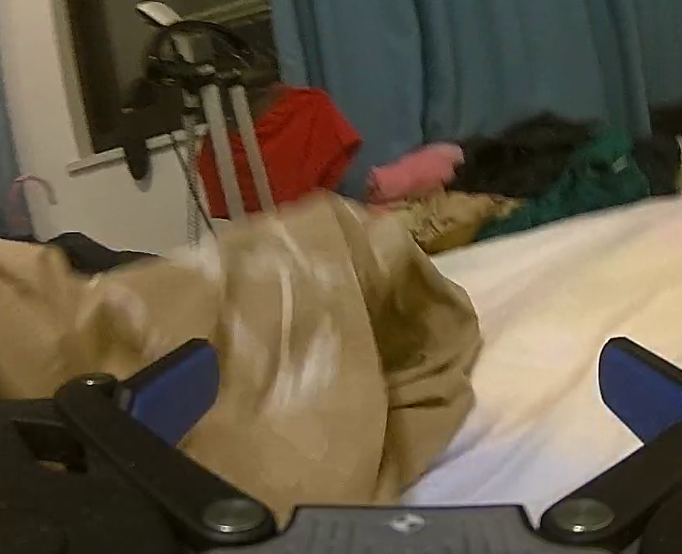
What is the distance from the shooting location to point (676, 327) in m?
0.383

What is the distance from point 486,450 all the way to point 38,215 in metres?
1.916

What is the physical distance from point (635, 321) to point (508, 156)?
98.5 cm

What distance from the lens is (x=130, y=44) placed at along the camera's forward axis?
5.895 feet

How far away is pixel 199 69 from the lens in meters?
1.101

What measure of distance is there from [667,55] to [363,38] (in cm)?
87.7

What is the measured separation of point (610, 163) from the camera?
1153 millimetres

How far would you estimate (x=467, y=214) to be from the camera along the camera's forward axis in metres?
1.236

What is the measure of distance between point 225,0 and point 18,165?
2.966 feet

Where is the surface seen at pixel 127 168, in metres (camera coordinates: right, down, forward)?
(-0.672, -0.321, 1.761)

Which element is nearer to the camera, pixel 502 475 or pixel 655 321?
pixel 502 475

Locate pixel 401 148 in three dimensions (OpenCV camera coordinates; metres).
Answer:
(0.158, -0.335, 1.531)

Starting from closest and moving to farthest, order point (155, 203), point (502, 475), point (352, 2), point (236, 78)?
point (502, 475) → point (236, 78) → point (352, 2) → point (155, 203)

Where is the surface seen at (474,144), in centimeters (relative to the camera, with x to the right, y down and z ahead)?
(32.7, -32.6, 142.3)

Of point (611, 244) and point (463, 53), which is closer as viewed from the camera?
point (611, 244)

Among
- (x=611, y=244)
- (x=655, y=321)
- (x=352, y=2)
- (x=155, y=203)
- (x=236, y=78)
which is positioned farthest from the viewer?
(x=155, y=203)

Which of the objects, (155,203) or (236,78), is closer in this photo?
(236,78)

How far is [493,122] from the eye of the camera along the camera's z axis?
1.533 meters

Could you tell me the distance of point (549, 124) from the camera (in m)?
1.448

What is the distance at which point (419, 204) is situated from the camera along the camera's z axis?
54.28 inches

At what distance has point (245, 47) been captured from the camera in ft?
4.392

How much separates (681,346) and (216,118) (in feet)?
3.206

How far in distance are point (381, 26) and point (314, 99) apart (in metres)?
0.378
